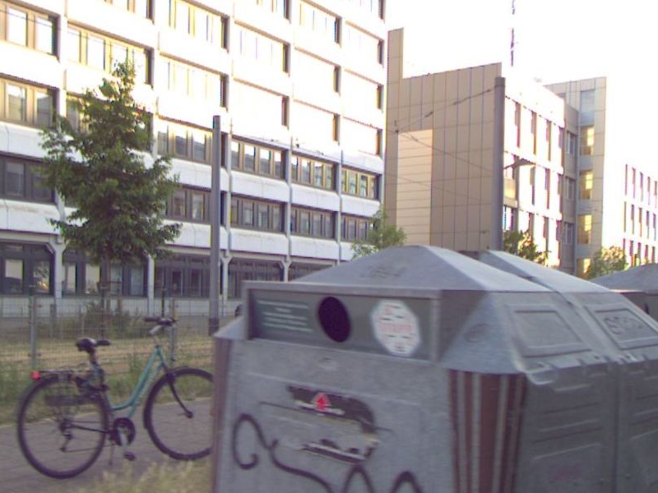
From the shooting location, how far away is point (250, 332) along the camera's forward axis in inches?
134

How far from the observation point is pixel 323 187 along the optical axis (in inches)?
2140

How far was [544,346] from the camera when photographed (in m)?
2.83

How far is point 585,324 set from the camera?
3.14 m

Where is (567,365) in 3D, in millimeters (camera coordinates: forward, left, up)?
(2850, -790, -388)

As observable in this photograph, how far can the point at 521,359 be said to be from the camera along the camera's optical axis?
105 inches

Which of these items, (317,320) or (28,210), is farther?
(28,210)

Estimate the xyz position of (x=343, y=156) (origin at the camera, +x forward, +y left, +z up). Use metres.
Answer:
(56.34, -0.81, 5.77)

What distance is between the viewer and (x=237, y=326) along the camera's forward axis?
3.52m

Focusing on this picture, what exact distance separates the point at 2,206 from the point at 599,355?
33211 millimetres

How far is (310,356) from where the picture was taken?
3.15 m

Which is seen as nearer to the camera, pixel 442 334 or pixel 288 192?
pixel 442 334

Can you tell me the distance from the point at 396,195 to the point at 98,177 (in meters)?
55.0

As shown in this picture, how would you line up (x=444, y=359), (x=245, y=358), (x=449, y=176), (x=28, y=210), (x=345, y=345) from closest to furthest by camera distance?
(x=444, y=359), (x=345, y=345), (x=245, y=358), (x=28, y=210), (x=449, y=176)

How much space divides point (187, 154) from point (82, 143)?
684 inches

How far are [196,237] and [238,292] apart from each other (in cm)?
516

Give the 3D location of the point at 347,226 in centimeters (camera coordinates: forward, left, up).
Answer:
(5732, -112, 129)

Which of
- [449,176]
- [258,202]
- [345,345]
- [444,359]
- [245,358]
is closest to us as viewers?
[444,359]

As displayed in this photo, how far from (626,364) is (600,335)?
0.46ft

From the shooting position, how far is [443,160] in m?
76.7

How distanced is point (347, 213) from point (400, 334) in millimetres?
54435

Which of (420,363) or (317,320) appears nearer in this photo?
(420,363)

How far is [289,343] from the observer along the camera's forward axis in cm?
325
